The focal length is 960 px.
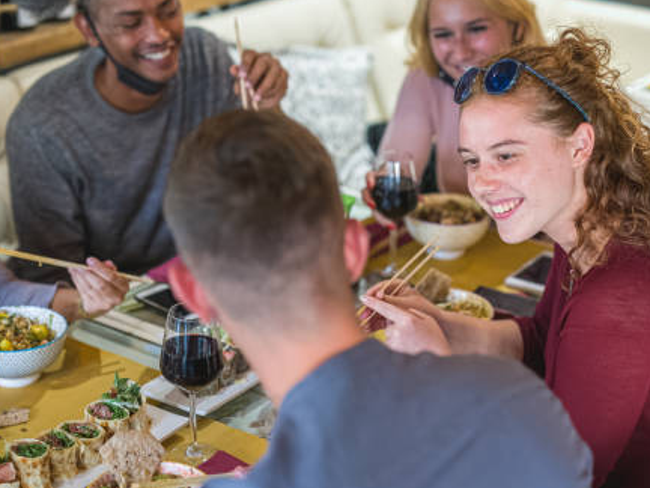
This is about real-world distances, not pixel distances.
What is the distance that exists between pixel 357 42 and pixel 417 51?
3.93 ft

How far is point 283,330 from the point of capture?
35.3 inches

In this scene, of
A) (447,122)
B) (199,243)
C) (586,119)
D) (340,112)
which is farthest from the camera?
(340,112)

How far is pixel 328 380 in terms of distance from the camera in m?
0.86

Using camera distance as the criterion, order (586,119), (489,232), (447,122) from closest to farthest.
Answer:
(586,119)
(489,232)
(447,122)

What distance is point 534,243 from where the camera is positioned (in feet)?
7.36

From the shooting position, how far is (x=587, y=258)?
1.44 meters

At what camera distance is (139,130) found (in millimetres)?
2497

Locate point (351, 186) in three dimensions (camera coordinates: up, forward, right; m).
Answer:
(0.20, 3.36, 0.09)

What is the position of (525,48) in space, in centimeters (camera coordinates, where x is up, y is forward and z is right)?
(31, 155, 32)

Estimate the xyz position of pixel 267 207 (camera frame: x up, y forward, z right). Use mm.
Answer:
(33, 853, -51)

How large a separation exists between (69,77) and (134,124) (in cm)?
20

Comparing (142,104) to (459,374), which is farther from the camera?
(142,104)

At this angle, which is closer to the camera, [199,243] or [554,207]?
[199,243]

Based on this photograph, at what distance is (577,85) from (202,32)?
1.53m

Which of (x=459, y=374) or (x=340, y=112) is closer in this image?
(x=459, y=374)

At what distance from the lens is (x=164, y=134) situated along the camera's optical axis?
257 centimetres

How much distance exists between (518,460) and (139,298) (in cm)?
116

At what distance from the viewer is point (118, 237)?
2.56m

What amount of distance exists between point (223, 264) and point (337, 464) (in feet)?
0.68

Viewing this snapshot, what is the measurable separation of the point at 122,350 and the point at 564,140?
858 mm

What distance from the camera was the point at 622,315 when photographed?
1.30 meters

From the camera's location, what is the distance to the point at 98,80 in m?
2.45
